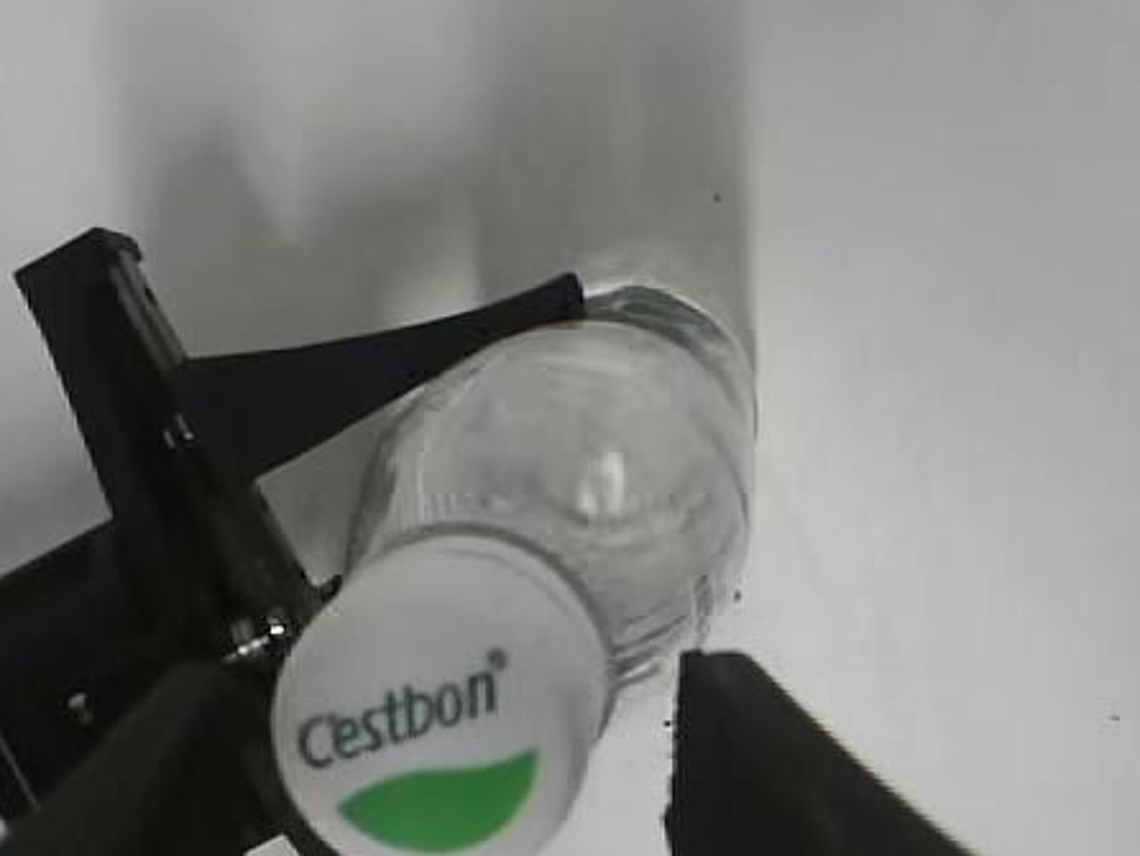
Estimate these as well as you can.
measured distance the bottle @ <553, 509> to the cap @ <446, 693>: 1.6 in
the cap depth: 5.0 in
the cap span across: 1.3 in
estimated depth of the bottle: 6.4 in
